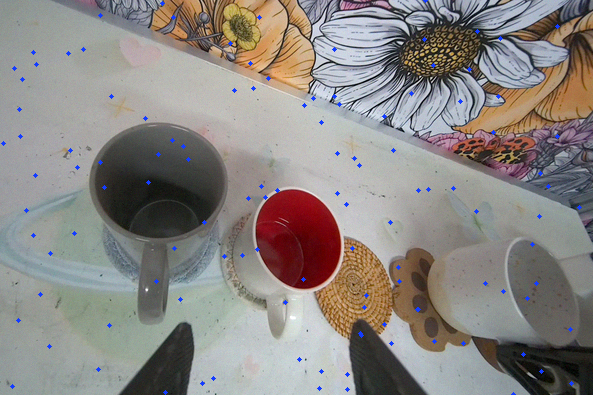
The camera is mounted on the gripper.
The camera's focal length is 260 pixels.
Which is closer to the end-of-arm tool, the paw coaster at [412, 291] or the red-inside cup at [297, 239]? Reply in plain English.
Go with the red-inside cup.
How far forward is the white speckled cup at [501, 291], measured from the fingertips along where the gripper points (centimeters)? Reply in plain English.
Still 10.9cm.
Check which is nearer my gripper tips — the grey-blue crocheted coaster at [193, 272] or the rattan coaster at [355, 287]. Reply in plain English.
The nearer one: the grey-blue crocheted coaster.
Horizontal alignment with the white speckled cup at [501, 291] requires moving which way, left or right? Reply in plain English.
Going by the photo, right.
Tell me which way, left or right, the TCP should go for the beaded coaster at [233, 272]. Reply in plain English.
For the beaded coaster at [233, 272], it's left.
